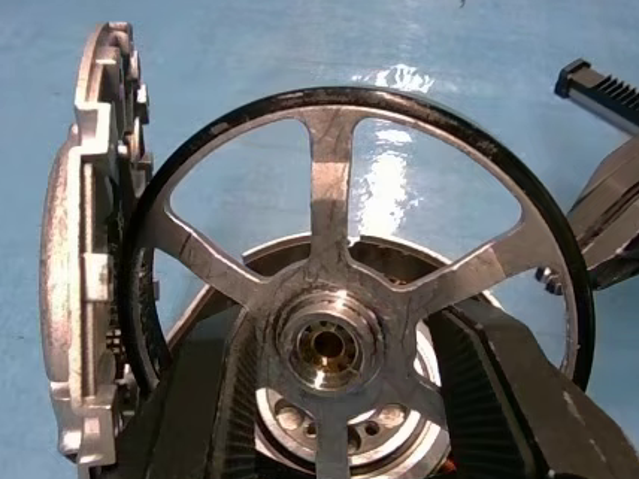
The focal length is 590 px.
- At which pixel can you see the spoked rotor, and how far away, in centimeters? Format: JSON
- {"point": [332, 197], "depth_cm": 9.2}
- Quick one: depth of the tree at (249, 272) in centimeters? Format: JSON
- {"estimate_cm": null}
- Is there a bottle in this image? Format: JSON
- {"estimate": false}
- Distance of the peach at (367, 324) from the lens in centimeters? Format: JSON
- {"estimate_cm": null}
